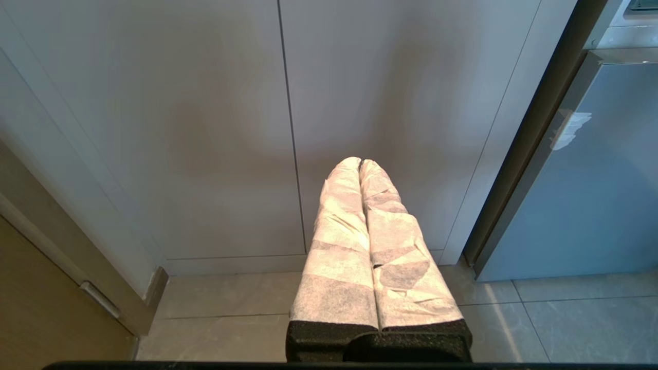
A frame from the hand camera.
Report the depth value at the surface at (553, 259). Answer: approximately 105.8 cm
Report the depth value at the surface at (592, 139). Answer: approximately 71.9 cm
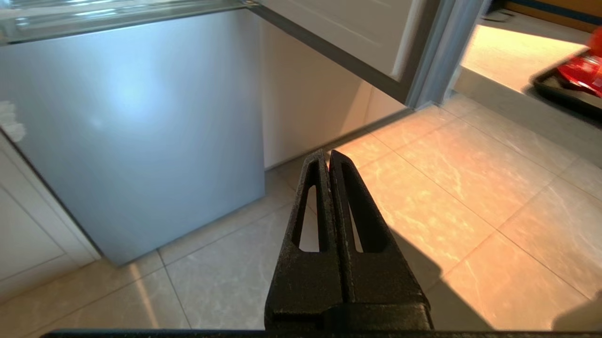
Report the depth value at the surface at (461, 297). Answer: approximately 107.9 cm
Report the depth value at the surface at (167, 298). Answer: approximately 101.9 cm
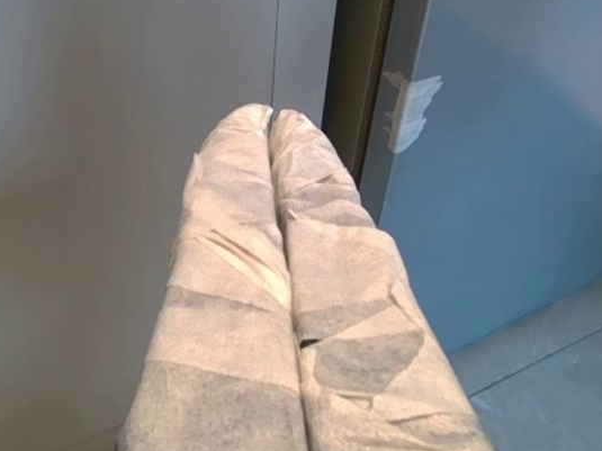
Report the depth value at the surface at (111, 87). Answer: approximately 64.3 cm
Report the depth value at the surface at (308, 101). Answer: approximately 78.7 cm
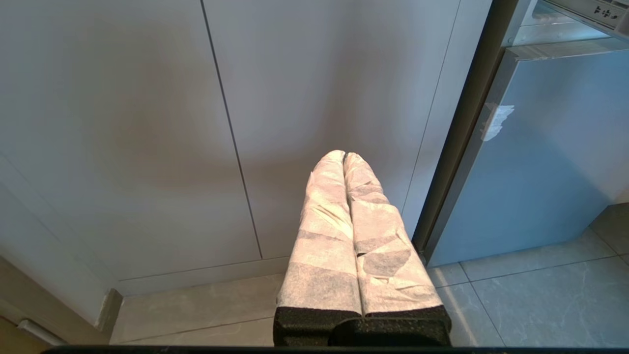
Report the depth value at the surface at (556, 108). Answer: approximately 71.5 cm
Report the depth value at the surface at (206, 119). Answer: approximately 67.6 cm
